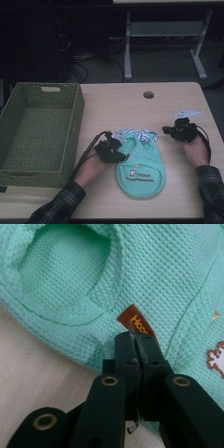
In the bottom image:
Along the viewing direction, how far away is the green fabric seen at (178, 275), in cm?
11.7 cm
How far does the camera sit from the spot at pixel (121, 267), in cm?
11.6 cm
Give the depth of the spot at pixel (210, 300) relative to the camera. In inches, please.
4.7 in
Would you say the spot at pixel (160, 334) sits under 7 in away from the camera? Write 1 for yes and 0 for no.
1
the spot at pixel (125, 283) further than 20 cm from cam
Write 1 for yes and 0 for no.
0
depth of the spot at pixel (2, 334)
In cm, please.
11.3 cm
